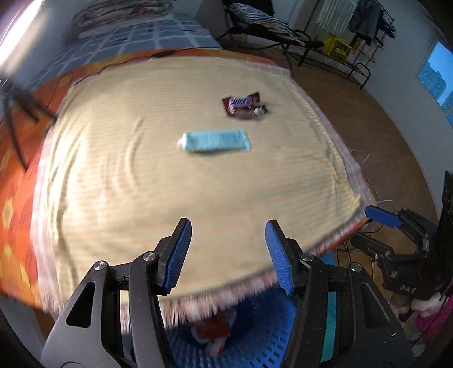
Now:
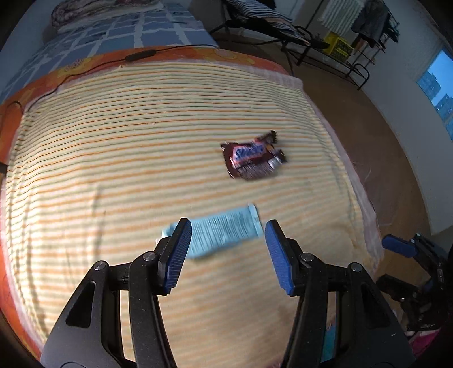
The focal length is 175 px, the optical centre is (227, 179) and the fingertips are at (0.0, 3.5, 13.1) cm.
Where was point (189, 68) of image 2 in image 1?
[200, 61]
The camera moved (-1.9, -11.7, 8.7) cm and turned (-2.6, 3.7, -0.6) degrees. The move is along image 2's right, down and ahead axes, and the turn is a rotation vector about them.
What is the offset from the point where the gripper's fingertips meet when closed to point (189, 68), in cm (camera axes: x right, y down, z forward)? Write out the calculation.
Match in image 1: (200, 61)
Lens distortion: too large to triangulate
Depth by eye ≈ 25.5 cm
Right of the camera ≈ -6.6 cm
Down from the camera ≈ -19.3 cm
From the fingertips = (right, down, depth) - fingertips = (-6.6, -19.3, 25.5) - (0.0, 3.5, 13.1) = (-6.6, -22.8, 12.4) cm
Between the fingers? no
